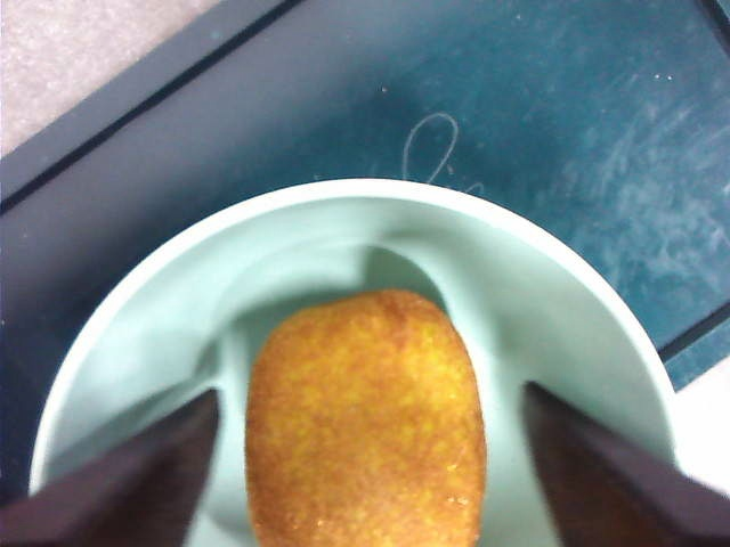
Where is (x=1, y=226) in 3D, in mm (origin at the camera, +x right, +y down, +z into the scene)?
(-105, -14, 146)

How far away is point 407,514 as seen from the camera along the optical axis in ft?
0.345

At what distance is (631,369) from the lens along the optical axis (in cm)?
9.9

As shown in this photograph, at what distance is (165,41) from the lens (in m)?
0.143

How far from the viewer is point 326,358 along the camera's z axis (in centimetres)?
11.0

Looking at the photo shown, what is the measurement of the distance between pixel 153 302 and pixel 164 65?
0.250 feet

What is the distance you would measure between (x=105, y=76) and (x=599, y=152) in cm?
14.2

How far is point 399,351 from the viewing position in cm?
11.0

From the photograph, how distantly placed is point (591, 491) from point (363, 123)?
10.6 centimetres

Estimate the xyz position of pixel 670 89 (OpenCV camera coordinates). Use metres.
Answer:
(0.084, -0.052, 0.147)

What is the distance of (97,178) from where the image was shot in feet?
0.479

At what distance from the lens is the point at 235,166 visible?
147 mm

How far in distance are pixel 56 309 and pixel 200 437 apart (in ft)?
0.231

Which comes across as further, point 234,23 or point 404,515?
point 234,23

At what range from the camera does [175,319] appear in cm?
11.7

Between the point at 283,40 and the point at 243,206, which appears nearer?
the point at 243,206

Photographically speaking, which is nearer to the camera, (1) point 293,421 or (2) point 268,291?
(1) point 293,421
